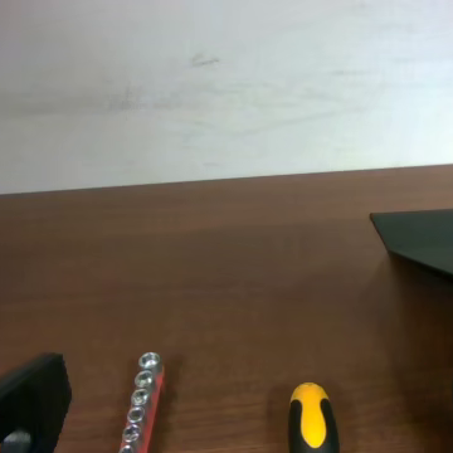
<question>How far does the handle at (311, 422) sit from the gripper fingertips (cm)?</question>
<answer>16.1 centimetres</answer>
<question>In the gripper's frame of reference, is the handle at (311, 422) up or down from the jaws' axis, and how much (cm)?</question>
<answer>13.1 centimetres down</answer>
